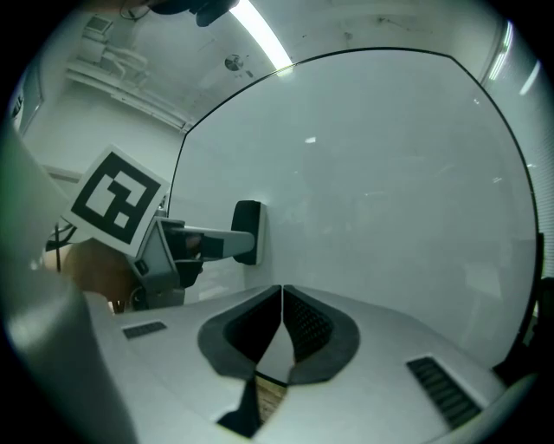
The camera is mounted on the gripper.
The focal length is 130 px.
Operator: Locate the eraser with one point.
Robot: column 248, row 217
